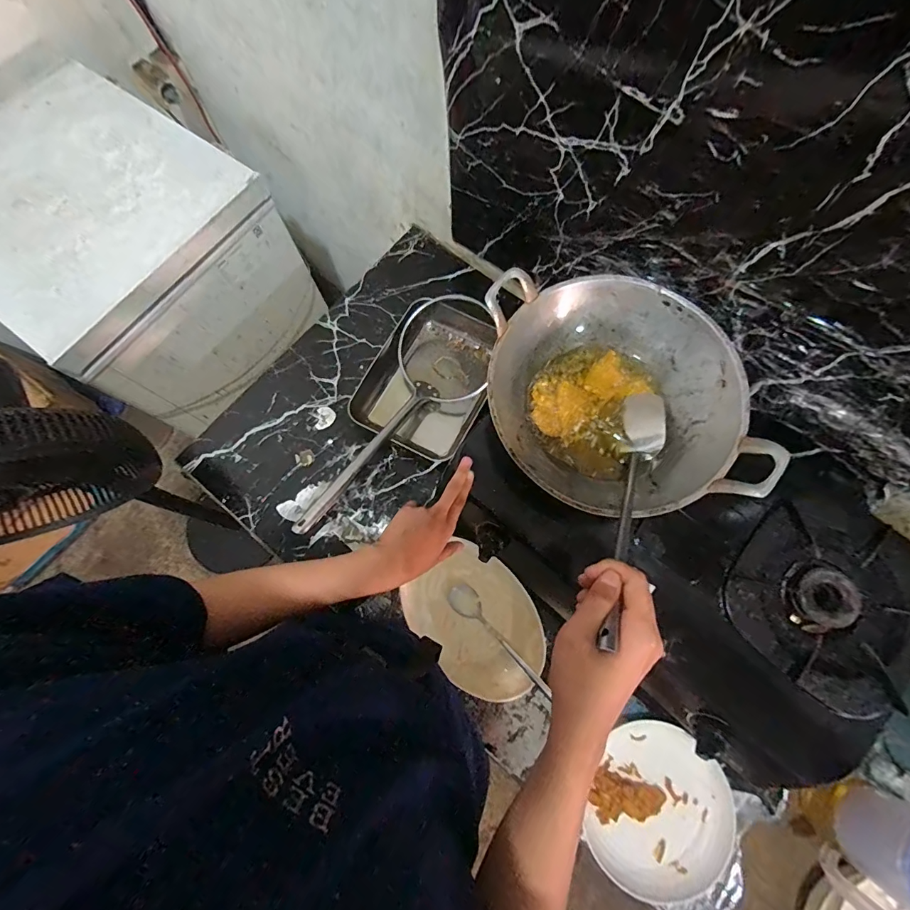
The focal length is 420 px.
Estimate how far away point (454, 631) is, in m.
0.588
